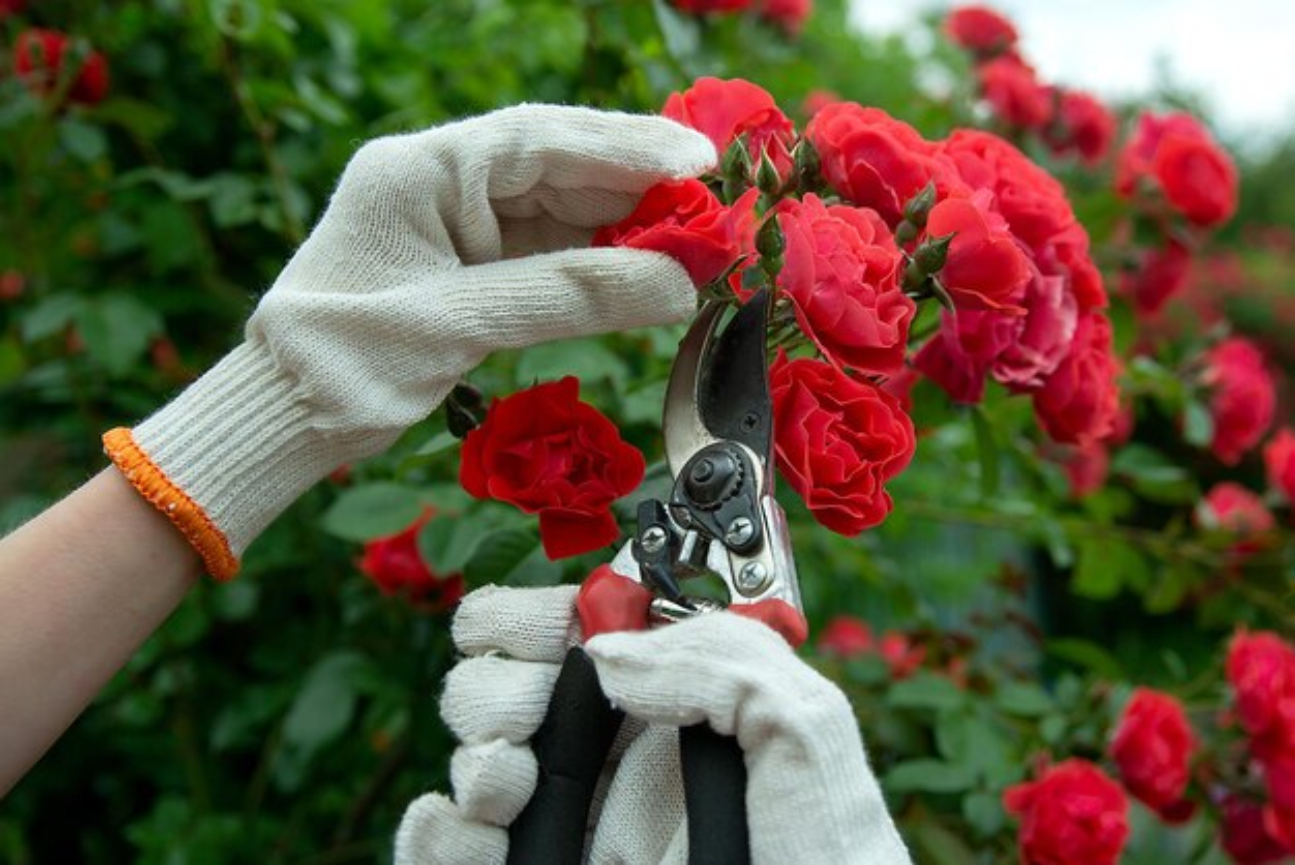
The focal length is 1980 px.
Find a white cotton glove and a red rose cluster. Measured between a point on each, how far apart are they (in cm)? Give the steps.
White cotton glove: pixel (412, 305), depth ~ 61.3 cm
Red rose cluster: pixel (880, 274), depth ~ 62.5 cm
Offset in the image plane ~ 14.7 cm
Depth offset = 62.5 - 61.3 = 1.2 cm
Distance = sqrt(offset in the image plane**2 + depth offset**2) = sqrt(14.7**2 + 1.2**2) = 14.7 cm
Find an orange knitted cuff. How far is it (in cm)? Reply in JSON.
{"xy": [172, 503], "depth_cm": 60.5}
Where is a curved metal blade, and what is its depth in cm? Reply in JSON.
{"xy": [720, 385], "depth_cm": 61.8}
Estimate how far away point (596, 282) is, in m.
0.62
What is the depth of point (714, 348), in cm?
62.2
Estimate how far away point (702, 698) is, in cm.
55.6
